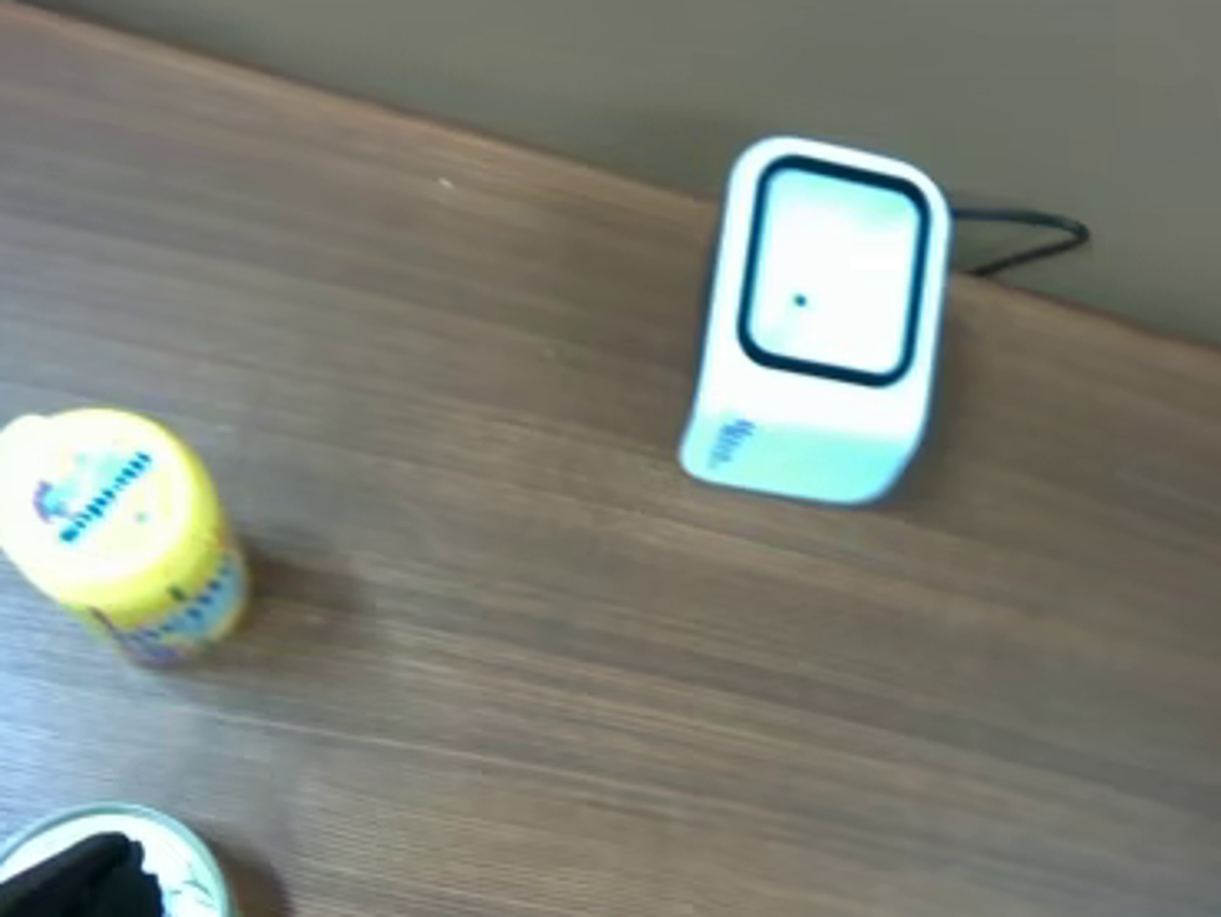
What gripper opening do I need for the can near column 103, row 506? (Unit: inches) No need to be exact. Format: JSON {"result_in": 2}
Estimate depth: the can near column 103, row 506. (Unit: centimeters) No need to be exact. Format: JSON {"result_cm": 30}
